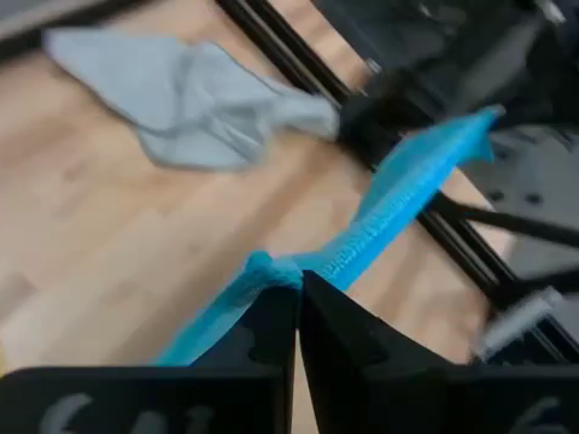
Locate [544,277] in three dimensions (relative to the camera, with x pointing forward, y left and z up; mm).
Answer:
(649, -402, -97)

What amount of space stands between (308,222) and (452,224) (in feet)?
1.000

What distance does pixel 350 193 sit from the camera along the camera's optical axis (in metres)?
0.625

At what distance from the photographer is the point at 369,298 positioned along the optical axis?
57.7cm

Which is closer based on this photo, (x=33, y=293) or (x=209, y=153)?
(x=33, y=293)

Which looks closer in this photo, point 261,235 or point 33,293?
point 33,293

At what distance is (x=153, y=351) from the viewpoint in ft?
1.313

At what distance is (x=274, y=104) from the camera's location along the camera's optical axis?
57.8 cm

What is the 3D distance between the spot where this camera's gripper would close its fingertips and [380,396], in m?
0.059

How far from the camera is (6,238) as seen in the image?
364 millimetres

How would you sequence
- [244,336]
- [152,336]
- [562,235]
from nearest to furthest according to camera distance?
[244,336] → [152,336] → [562,235]

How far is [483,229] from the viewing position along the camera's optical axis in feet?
2.524

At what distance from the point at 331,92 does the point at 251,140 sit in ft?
0.703

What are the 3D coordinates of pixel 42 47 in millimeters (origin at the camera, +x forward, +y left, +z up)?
(446, 298, 205)

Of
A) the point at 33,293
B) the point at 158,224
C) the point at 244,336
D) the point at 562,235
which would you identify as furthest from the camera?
the point at 562,235

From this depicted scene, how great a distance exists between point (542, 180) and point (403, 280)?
2607 mm

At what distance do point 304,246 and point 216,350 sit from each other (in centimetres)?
48.4

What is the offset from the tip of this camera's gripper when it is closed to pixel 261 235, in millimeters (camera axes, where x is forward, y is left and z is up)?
(407, 39, -5)

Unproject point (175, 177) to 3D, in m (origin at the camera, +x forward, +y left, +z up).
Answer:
(0.481, 0.144, 0.049)

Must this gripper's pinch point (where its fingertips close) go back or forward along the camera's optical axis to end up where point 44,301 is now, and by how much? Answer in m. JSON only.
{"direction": "forward", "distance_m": 0.253}

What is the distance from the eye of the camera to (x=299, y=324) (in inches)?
3.65

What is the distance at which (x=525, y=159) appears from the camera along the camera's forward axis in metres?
2.727

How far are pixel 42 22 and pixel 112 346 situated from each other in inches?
15.38

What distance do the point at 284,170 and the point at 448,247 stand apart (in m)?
0.334

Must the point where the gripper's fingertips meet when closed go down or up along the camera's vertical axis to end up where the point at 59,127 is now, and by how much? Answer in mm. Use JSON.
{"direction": "up", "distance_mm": 124}

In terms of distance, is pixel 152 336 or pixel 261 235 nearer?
pixel 152 336

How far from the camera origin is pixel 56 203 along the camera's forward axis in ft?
1.307
